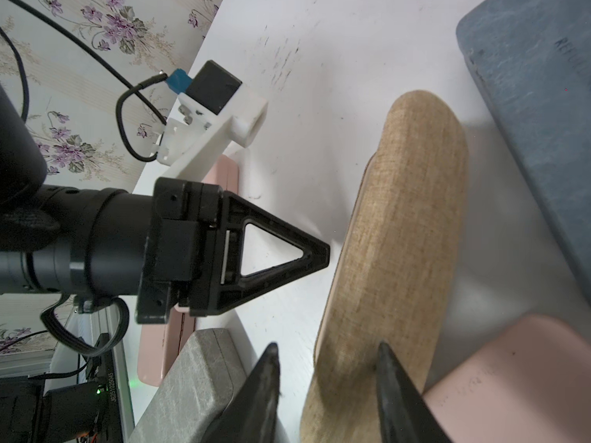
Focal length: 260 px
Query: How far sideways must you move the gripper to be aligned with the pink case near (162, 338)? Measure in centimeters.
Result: 17.3 cm to the left.
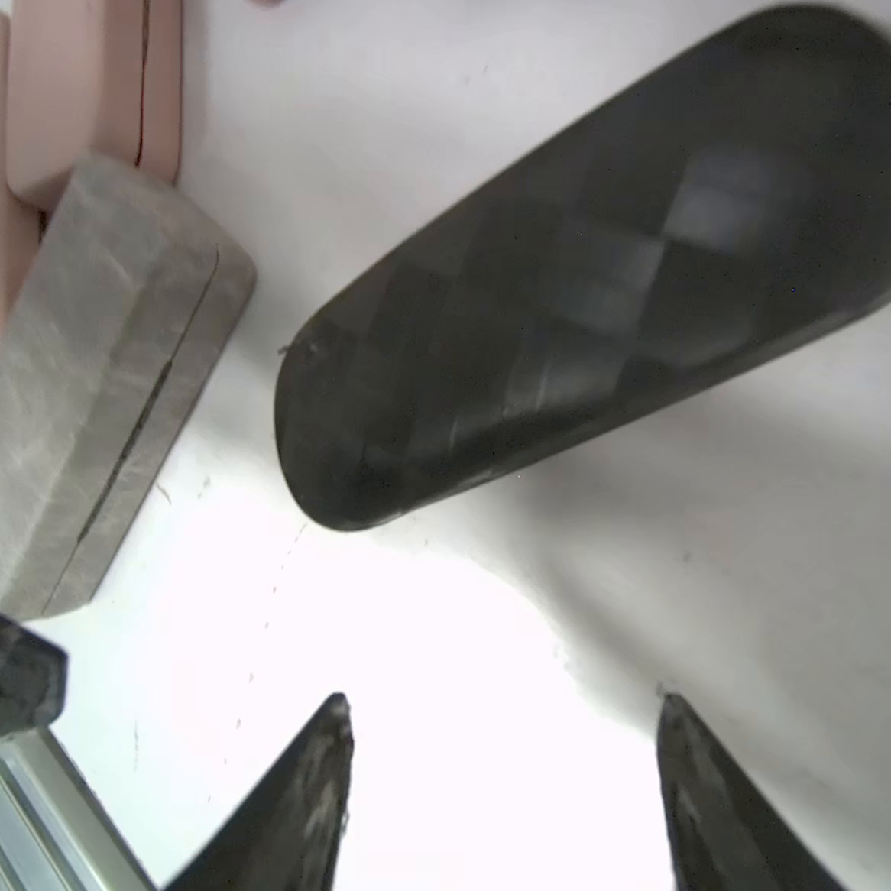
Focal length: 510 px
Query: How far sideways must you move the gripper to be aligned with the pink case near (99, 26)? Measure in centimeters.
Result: 14.5 cm to the left.
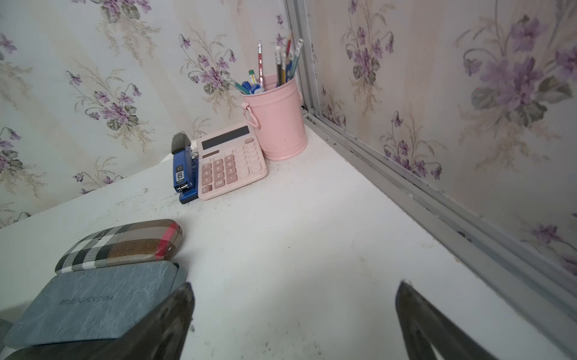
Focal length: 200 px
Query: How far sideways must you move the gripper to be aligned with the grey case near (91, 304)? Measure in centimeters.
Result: 19.6 cm to the left.
